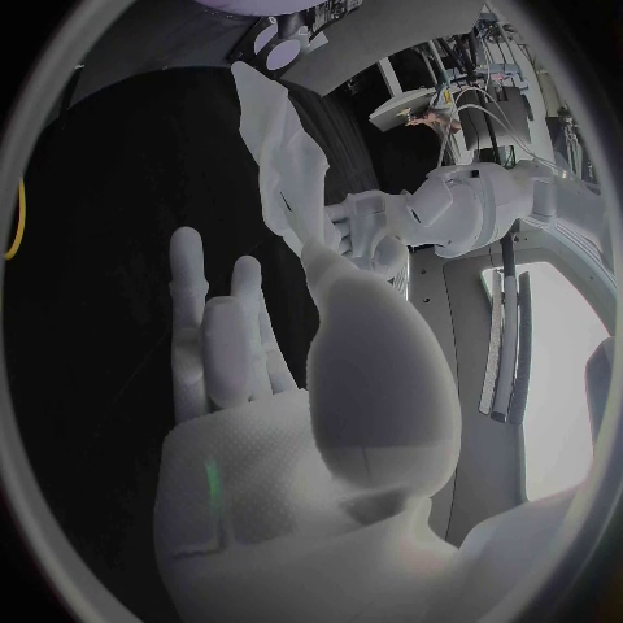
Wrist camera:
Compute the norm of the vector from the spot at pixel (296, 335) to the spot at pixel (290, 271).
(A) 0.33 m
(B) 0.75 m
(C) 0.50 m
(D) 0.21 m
D
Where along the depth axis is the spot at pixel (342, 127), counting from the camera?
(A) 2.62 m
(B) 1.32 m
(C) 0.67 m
B
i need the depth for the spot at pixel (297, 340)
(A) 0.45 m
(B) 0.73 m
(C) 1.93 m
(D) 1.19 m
B
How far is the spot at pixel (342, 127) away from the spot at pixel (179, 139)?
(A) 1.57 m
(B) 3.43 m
A
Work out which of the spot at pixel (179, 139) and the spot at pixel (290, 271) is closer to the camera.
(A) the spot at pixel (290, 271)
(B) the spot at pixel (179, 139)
B
